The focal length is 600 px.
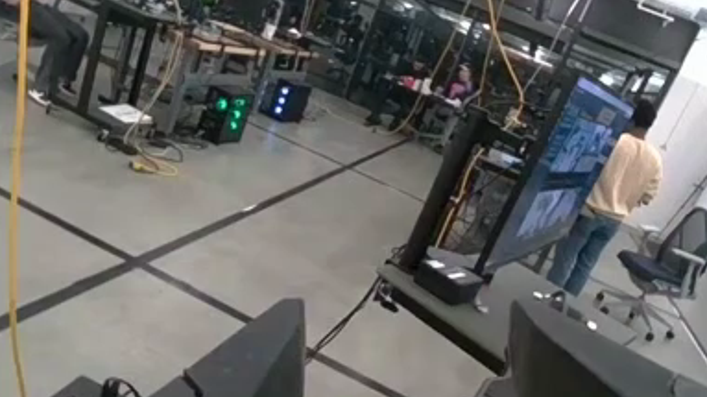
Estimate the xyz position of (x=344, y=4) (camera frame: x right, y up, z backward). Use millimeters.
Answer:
(-94, 1971, -6192)

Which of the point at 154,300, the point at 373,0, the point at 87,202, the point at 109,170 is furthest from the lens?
the point at 373,0

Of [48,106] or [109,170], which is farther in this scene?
[48,106]

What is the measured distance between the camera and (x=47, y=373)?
2.041 meters

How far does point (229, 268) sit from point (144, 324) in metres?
0.768

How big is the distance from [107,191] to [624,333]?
3723 mm

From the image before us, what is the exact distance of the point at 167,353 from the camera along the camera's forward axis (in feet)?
7.824

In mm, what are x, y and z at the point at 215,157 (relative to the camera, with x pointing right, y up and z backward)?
(-1138, 330, -4952)

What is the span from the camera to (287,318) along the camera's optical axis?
96 millimetres

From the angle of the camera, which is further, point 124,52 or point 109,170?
point 124,52

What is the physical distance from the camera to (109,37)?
4.574 m

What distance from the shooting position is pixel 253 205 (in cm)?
428.6

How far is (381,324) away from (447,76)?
3554 mm

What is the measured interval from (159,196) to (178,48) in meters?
1.424

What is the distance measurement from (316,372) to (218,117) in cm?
309.0

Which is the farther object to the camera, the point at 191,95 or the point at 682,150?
the point at 682,150

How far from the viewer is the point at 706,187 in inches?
224.99

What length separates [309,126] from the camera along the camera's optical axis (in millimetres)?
6532

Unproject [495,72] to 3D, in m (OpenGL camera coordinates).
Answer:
(1.395, 1.229, -5.916)

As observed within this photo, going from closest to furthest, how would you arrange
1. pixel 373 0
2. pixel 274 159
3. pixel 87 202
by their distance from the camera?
pixel 87 202 → pixel 274 159 → pixel 373 0

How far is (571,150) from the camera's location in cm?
126.7

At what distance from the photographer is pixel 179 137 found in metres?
4.996

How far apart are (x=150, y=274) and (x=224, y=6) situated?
3.173 meters
